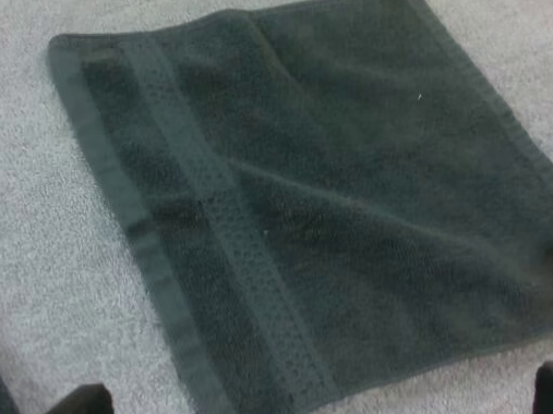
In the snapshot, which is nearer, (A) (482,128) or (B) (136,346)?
(B) (136,346)

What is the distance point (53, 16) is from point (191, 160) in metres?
0.129

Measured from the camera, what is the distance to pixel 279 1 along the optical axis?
46.7 cm

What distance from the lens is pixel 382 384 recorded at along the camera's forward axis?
1.184 ft

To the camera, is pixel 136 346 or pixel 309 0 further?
pixel 309 0

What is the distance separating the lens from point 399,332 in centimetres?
37.7

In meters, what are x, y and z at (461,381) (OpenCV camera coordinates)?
(0.104, 0.098, 0.371)

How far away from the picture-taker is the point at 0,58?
403 mm

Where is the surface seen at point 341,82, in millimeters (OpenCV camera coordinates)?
(44, -84, 448)

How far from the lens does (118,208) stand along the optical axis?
377mm

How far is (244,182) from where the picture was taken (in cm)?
40.0

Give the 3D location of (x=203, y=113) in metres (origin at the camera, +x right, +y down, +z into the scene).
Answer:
(-0.045, -0.058, 0.415)

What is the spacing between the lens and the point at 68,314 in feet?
1.138

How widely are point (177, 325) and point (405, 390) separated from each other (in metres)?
0.129

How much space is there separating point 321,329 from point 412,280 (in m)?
0.066

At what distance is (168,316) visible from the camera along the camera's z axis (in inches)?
14.04

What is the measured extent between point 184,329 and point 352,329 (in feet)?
0.308

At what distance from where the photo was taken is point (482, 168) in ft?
1.444

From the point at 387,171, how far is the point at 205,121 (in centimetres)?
12.0

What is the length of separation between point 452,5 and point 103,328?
343 mm
